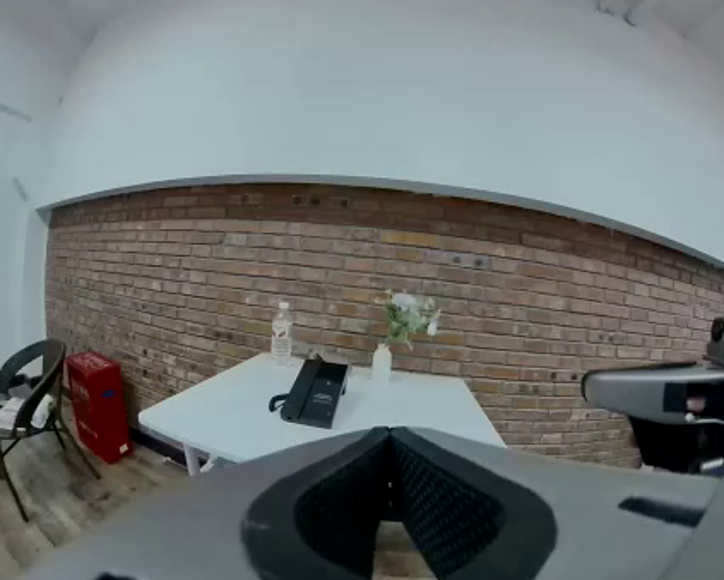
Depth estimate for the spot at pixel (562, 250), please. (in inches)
34

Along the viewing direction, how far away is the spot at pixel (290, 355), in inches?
36

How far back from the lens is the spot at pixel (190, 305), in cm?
110

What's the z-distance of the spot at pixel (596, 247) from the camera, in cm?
85

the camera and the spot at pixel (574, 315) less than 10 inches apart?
No.

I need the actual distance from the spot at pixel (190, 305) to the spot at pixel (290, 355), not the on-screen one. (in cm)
59

